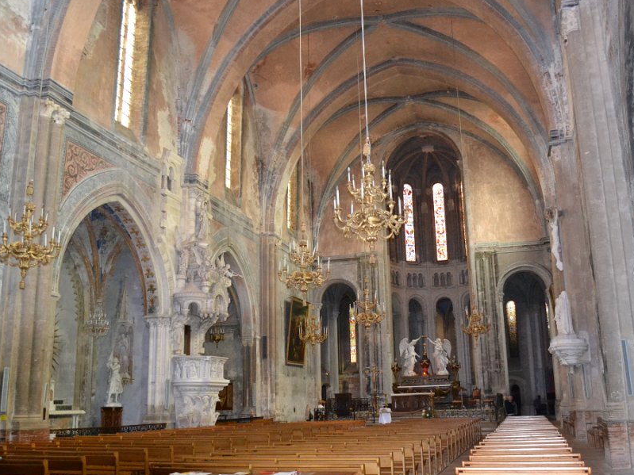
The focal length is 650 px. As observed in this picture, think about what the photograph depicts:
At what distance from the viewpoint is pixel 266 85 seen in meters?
23.5

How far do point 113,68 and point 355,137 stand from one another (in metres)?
15.0

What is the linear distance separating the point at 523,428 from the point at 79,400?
12.1 metres

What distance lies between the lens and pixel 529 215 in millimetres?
28834

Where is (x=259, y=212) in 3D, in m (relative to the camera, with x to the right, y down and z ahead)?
(-2.09, -0.91, 23.59)

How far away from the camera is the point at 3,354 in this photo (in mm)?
11610

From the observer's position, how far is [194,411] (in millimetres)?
16709

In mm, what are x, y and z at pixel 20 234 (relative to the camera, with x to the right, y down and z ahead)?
(-5155, -53, 11442)

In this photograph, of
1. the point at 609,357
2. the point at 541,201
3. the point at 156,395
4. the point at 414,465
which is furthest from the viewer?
the point at 541,201

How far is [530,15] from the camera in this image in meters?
16.5

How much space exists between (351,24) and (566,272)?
10929mm

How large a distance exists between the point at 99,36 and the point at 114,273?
6249 mm

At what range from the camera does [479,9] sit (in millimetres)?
18165

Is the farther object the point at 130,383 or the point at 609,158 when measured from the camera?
the point at 130,383

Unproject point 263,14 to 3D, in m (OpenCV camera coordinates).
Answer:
(-1.54, -6.46, 19.02)

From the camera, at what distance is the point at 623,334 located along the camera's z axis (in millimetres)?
9558

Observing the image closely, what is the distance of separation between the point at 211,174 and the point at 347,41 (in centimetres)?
707

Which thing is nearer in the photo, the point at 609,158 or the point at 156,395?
the point at 609,158

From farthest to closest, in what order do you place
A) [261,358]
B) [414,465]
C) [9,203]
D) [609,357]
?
[261,358], [9,203], [609,357], [414,465]

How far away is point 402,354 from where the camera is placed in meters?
29.8

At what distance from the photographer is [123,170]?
15818 mm

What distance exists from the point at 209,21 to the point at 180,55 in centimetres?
127
